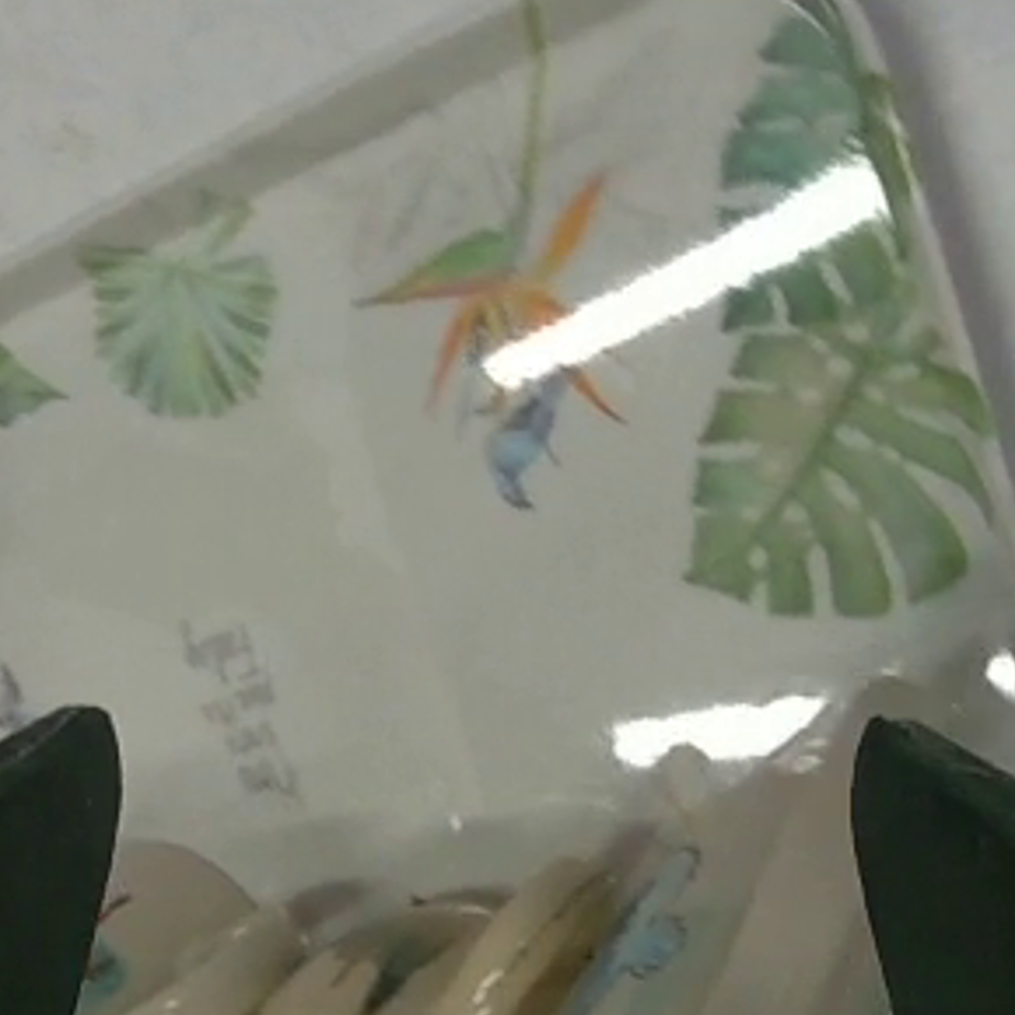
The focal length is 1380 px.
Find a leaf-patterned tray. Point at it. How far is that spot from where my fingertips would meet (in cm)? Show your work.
Where the fingertips would meet: at (484, 733), depth ≈ 14.9 cm
Leaf-patterned tray: at (505, 432), depth ≈ 34.8 cm
Ahead = object depth − fingertip depth = 34.8 − 14.9 = 19.9 cm
Right of the fingertips ≈ 0.2 cm
Down from the fingertips ≈ -5.1 cm
Total distance = √(ahead² + right² + down²) = √(19.9² + 0.2² + (-5.1)²) = 20.5 cm
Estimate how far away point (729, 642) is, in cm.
33.1
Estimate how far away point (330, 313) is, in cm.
36.7
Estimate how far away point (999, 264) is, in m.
0.284
